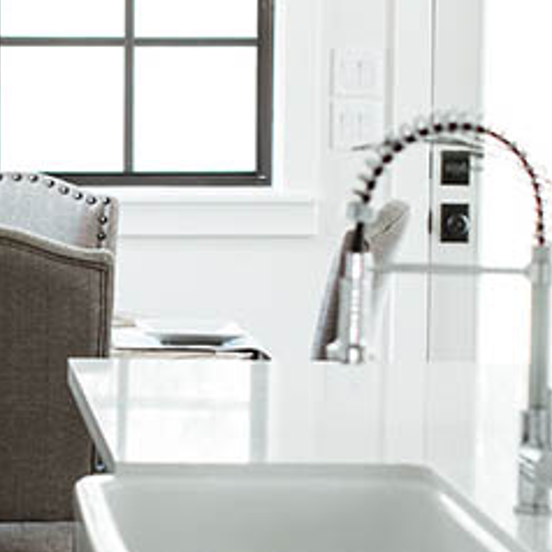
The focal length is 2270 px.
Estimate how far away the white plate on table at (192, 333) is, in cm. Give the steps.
Edges: (141, 333), (247, 338)
Physical span ≈ 22.8 cm
Span in the image = √((247 - 141)² + (338 - 333)²) = 106 px
Distance from the camera = focal length × physical span / span in the image = 2270 × 22.8 / 106 = 488.3 cm
